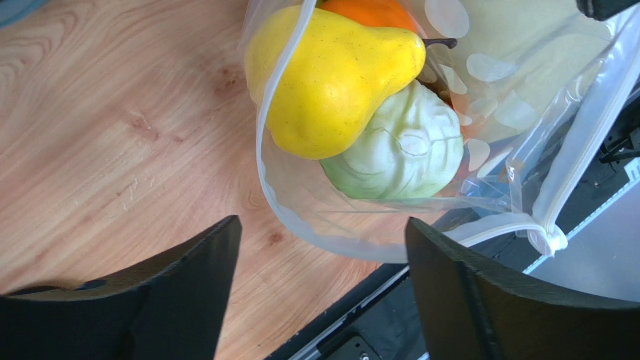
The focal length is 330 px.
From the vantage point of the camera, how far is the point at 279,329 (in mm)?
388

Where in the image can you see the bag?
(323, 234)

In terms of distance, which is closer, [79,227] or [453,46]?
[453,46]

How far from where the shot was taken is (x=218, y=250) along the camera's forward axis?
0.117 meters

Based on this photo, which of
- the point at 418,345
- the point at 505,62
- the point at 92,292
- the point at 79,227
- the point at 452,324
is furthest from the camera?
the point at 418,345

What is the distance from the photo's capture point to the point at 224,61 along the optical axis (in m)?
0.306

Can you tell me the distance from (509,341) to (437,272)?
4.1cm

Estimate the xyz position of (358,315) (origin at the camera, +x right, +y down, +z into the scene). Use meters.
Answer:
(0.049, 0.172, 0.410)

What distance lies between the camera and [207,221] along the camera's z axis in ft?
1.107

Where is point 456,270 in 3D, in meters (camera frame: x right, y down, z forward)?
(0.038, 0.026, 0.091)

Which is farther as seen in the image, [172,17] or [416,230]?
[172,17]

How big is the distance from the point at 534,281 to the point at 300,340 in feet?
1.225

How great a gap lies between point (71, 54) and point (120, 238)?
0.557 feet

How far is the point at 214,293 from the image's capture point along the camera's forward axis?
4.50 inches

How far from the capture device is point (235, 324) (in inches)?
14.67

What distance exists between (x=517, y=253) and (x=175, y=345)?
476 mm

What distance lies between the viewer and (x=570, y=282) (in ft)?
1.577

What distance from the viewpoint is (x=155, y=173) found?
31.5 centimetres
